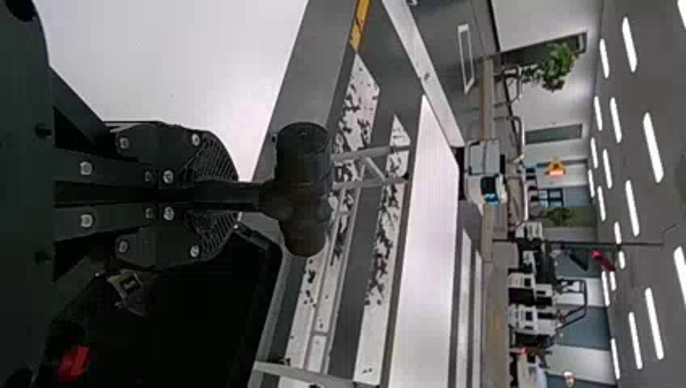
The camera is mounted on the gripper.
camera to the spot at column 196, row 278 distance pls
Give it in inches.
approx. 15.9 in
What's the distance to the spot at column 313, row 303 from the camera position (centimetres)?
approx. 187.6 cm
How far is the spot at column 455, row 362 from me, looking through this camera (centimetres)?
approx. 425.9 cm
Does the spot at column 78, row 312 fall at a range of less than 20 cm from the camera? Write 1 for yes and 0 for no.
0
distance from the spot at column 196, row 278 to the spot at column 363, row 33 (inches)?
approx. 102.3 in
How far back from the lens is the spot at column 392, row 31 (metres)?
approx. 3.177 m
